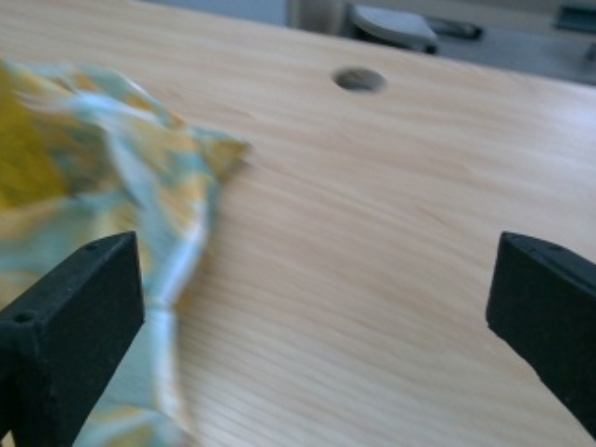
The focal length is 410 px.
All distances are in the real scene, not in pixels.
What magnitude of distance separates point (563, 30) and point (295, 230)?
151.0 cm

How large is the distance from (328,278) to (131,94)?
17.4cm

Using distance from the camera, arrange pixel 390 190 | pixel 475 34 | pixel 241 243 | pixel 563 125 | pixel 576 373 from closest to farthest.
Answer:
pixel 576 373, pixel 241 243, pixel 390 190, pixel 563 125, pixel 475 34

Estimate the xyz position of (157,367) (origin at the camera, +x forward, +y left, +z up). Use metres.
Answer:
(0.165, 0.058, -0.060)

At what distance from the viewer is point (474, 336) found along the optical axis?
0.206 m

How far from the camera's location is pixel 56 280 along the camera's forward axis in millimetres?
70

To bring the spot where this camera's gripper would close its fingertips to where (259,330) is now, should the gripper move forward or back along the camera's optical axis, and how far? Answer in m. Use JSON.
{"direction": "forward", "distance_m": 0.091}

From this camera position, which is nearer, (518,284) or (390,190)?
(518,284)

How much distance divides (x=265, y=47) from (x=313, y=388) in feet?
1.210

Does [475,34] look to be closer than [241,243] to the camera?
No

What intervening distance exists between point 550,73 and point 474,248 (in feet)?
5.905

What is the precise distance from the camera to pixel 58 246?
204mm

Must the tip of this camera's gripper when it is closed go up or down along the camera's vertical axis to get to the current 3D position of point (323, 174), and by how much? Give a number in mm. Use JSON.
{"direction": "up", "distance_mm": 42}

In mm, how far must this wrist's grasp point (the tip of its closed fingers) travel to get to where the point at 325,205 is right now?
157

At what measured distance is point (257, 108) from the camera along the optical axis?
0.348m

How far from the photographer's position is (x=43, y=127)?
20.2 cm

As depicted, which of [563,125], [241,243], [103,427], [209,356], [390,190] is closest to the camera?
[103,427]

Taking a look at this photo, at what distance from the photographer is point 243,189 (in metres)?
0.276

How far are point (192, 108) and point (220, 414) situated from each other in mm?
256

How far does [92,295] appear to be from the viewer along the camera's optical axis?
0.237 feet

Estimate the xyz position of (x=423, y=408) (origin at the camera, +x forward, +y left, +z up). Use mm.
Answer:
(181, -55, -82)

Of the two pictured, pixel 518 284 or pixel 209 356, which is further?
pixel 209 356

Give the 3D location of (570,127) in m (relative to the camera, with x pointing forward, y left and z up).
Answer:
(0.344, -0.226, 0.080)

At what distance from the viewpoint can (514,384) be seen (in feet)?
0.623

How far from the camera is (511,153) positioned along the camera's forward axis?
316 mm

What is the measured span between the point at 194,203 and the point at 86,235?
0.194 ft

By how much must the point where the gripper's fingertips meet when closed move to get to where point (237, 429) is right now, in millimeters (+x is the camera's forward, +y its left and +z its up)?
(58, 30, -81)
